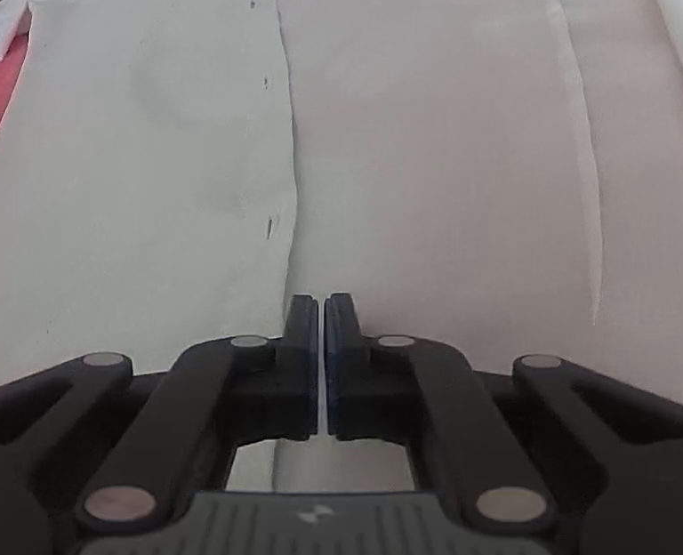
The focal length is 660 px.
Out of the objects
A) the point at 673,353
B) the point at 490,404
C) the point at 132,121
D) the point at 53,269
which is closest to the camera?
the point at 490,404

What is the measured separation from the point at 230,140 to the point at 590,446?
8.15 inches

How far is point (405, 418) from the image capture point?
9.3 cm

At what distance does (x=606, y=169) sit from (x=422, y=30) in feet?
0.325

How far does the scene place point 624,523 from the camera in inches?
2.22

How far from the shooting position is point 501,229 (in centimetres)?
16.7

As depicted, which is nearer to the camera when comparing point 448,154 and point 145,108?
point 448,154

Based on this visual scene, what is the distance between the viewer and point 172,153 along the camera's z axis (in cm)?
26.3

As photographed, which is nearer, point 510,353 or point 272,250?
point 510,353

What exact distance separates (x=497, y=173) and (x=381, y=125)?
5.0 centimetres

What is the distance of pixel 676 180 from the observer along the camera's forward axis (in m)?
0.147

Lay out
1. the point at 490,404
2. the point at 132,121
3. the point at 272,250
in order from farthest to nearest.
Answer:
the point at 132,121
the point at 272,250
the point at 490,404

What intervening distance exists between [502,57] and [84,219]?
182 millimetres

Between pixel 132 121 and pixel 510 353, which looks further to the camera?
pixel 132 121

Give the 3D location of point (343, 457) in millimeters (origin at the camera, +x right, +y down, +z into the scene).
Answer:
(1, 41, 147)

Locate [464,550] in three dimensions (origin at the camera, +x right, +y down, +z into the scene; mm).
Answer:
(11, 25, 55)

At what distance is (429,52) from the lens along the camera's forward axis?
0.218 metres

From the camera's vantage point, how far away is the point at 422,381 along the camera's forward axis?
0.088 meters

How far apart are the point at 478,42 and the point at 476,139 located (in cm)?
4.3

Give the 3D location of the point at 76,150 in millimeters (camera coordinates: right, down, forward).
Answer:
(-131, -59, 306)

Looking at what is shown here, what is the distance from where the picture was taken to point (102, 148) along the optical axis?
0.295m

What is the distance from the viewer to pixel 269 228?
0.212 metres
